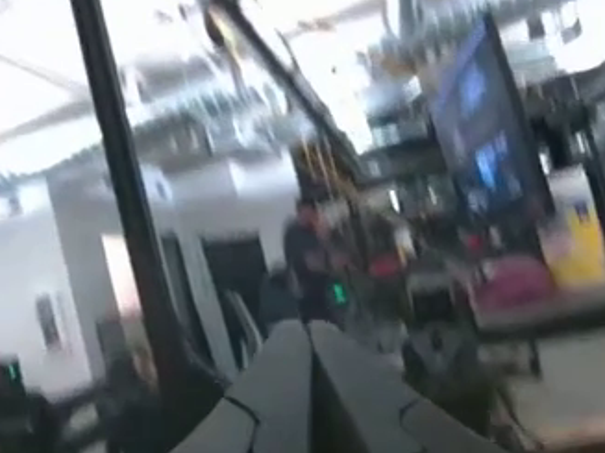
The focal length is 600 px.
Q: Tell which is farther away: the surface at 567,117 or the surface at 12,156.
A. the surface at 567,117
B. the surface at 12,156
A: B
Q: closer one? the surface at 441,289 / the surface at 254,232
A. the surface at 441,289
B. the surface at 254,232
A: A
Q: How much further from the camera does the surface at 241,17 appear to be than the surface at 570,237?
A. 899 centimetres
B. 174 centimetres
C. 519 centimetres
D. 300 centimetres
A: D
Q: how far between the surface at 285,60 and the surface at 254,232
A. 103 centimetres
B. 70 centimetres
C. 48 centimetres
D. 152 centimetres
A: D
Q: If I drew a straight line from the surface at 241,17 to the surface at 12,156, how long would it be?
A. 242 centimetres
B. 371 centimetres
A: A
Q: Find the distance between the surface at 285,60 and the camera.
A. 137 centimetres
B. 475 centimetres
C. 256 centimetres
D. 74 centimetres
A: B
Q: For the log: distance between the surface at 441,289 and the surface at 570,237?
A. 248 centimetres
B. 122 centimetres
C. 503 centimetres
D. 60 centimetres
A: D
